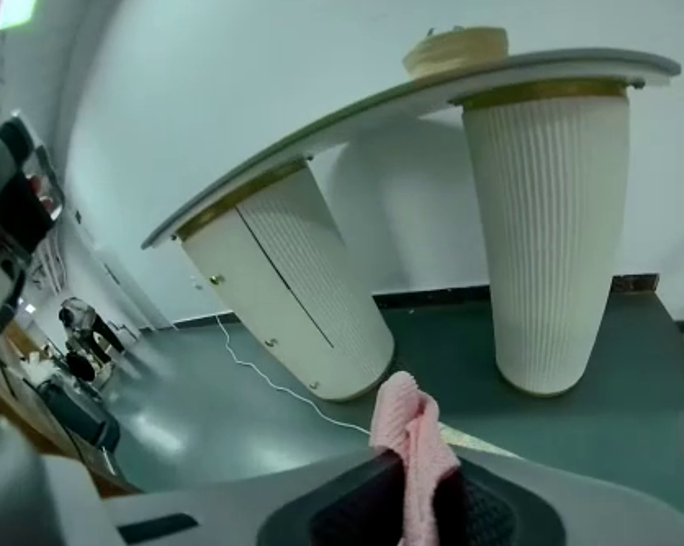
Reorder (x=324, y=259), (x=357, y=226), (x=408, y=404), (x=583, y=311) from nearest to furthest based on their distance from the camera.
(x=408, y=404) → (x=583, y=311) → (x=324, y=259) → (x=357, y=226)

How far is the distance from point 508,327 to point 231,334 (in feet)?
5.970

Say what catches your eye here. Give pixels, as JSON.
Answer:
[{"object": "pink cloth", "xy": [411, 450]}]

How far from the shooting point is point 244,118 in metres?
0.359

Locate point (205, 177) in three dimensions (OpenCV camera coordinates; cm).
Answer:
(-24.7, -17.3, 43.7)

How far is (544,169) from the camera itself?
262 millimetres

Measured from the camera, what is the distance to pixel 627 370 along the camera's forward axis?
363mm

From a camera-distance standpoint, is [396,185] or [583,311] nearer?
[583,311]

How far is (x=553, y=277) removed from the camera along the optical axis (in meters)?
0.327

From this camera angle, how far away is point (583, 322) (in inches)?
13.33

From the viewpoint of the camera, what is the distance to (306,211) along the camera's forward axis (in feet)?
2.093

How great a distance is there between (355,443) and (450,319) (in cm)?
61.0

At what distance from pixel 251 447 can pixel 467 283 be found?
1.128m

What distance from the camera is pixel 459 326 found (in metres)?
0.872

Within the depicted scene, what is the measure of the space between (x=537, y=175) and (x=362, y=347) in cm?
66.4

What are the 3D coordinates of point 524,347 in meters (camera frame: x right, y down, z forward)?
(0.422, 0.165, 0.448)

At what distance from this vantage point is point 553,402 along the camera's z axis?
0.442 metres

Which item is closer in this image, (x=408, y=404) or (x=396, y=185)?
(x=408, y=404)
